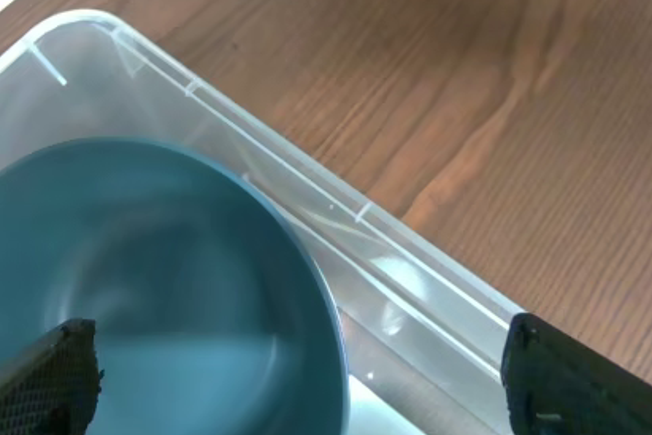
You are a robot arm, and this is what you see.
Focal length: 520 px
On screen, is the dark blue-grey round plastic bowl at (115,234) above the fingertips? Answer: yes
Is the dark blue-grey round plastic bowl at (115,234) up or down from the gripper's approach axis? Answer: down
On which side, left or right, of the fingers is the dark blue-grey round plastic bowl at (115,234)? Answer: left
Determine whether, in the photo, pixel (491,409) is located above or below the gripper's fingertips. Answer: below
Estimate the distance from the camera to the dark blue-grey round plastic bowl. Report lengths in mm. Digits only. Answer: 229
